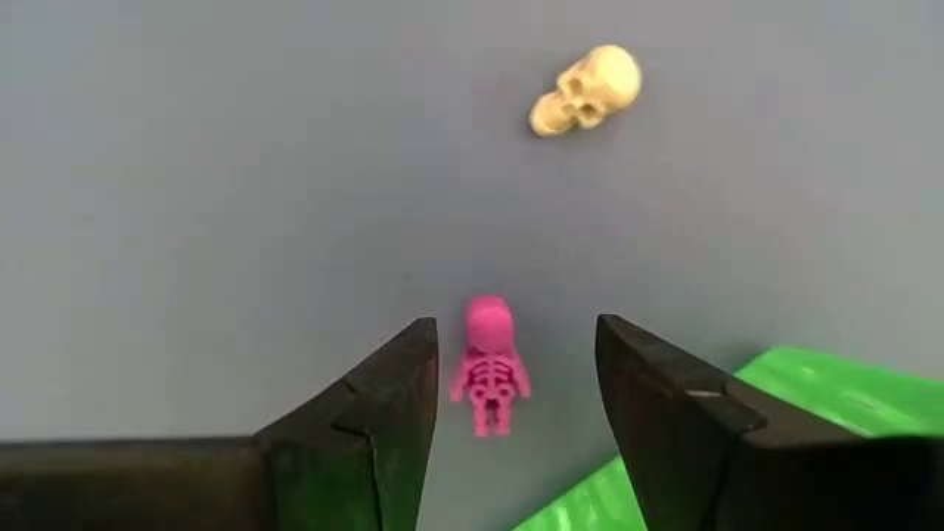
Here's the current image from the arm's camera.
Question: Quick question: up or down in the image to get the gripper closer to the pink skeleton trinket at (493,381)?
Answer: down

Question: Which horizontal side of the green tray at (882,403) does the robot's hand occupy in the photo?
Answer: left

Question: which direction does the pink skeleton trinket at (493,381) need to be dragged to reach the green tray at (882,403), right or left?
Answer: right

